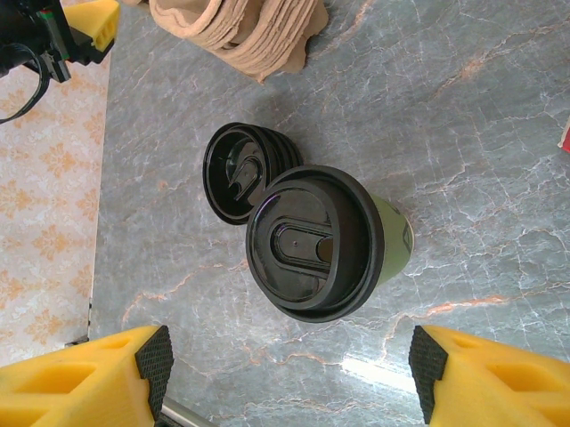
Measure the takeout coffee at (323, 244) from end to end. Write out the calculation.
Real size: about 8.2 cm
Endpoints: (268, 189), (371, 292)
Size in the image = sqrt((371 - 268)^2 + (292 - 189)^2) = 146 px
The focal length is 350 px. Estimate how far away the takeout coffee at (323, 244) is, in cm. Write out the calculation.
Depth = focal length * real size / size in the image = 350 * 8.2 / 146 = 19.7 cm
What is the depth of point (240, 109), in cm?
39.0
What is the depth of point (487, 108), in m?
0.247
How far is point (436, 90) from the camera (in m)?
0.268
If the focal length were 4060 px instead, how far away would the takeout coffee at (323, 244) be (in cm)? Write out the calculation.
Depth = focal length * real size / size in the image = 4060 * 8.2 / 146 = 228.0 cm
